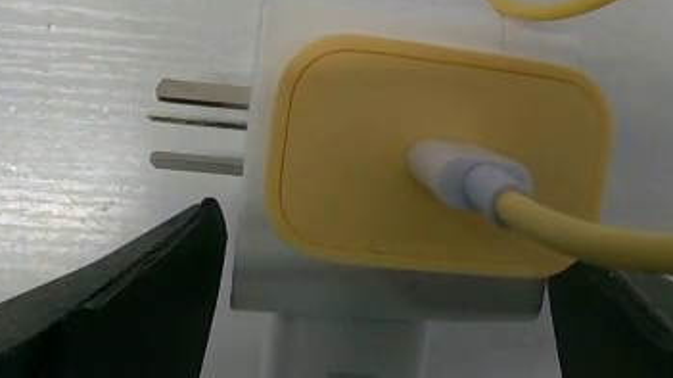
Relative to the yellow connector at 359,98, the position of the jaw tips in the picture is lower.
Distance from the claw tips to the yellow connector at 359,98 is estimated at 6 cm.
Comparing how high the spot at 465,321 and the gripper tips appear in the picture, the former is lower.
